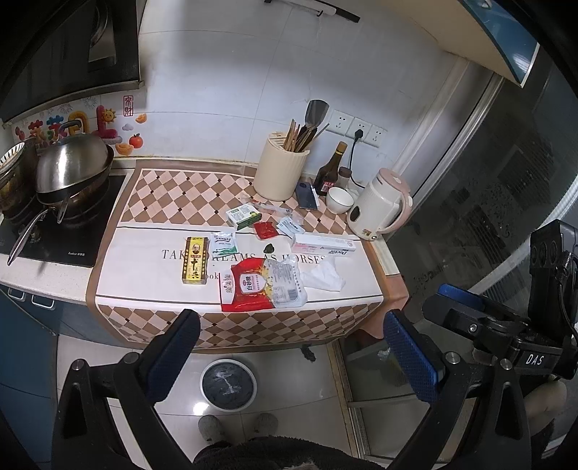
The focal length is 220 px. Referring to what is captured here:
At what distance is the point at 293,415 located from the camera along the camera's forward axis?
956mm

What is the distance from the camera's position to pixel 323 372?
1.17m

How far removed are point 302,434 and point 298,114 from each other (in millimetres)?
1501

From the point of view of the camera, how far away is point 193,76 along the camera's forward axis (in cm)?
48.4

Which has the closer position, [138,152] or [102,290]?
[102,290]

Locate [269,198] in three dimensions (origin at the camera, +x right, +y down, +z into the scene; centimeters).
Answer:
(-7.4, -16.5, 76.2)

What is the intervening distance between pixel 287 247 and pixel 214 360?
2.688 ft

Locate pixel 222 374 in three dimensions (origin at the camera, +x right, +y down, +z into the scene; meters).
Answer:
(-0.334, 0.629, 0.920)

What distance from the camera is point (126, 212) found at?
21.25 inches

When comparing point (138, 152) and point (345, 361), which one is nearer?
point (138, 152)

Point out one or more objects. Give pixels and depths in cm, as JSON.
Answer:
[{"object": "sugar bag", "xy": [262, 285], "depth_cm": 54.7}, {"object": "bin", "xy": [228, 385], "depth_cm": 91.5}, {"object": "crumpled tissue", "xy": [323, 277], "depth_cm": 62.6}, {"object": "toothpaste box", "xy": [323, 246], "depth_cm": 70.0}]

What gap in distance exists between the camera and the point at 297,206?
2.578 ft

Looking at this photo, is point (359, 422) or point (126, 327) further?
point (359, 422)

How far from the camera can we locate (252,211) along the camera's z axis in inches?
26.53

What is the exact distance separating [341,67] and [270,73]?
232 millimetres

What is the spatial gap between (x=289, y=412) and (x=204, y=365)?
53.1cm

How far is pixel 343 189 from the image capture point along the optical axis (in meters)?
0.87

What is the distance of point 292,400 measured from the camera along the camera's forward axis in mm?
1012
